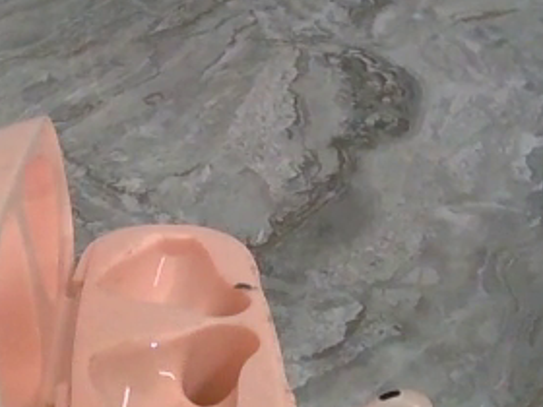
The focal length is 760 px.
What depth would a depth sensor at the camera report for the spot at pixel (x=495, y=334)? Use cm. Round it.

32

Tell me how far into the scene the spot at pixel (x=394, y=101) sits, measured from the camera. Use cm. Round it.

46

How big is the depth gap between the spot at pixel (x=70, y=97) and the spot at pixel (x=351, y=280)? Use cm. Round it.

13

What's farther from the viewpoint: the spot at pixel (x=538, y=194) or the spot at pixel (x=456, y=316)?

spot at pixel (x=538, y=194)

Depth estimate for the spot at pixel (x=41, y=138), please. Use cm. Round it.

8

How far is it from the spot at pixel (x=70, y=97) over to the spot at pixel (x=538, y=194)? Use cm. Round it.

28

